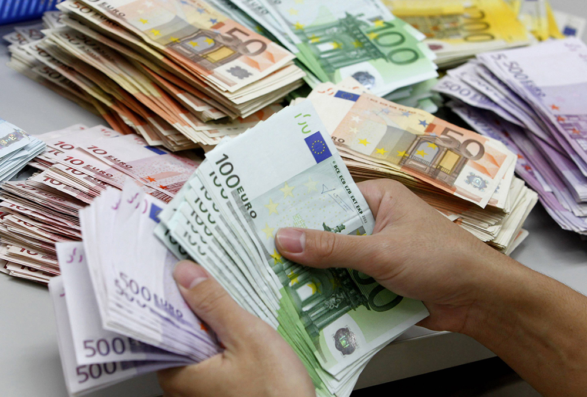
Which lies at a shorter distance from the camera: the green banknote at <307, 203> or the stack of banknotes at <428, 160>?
the green banknote

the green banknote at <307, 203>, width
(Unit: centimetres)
6.9 cm

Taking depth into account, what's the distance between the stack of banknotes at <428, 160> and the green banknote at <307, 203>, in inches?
4.7 in

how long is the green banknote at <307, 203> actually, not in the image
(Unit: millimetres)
136 mm

